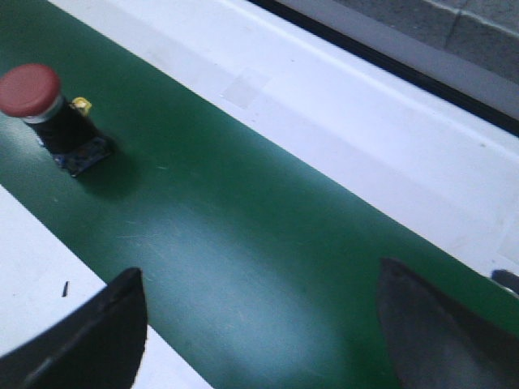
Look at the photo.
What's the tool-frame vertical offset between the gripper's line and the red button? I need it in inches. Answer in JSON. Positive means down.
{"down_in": -1.6}

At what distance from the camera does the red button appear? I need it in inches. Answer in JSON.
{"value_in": 9.3}

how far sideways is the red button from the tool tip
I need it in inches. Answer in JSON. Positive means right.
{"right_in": -5.4}

